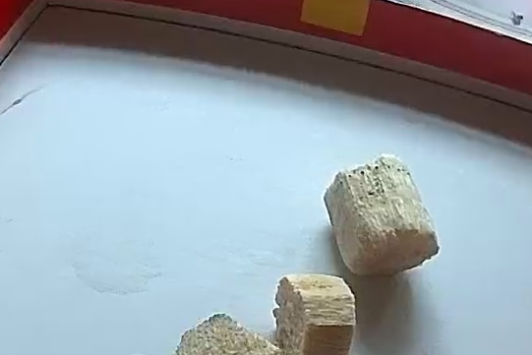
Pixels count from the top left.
[request] Does hugging the right side of the frame give less or more clearance from the beige crumbly chunk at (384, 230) than hugging the left side?
[1] less [2] more
[reply] 1
[request] Sweeping your eyes across from the right edge, would the beige crumbly chunk be seen before or after the midpoint?
[1] after [2] before
[reply] 2
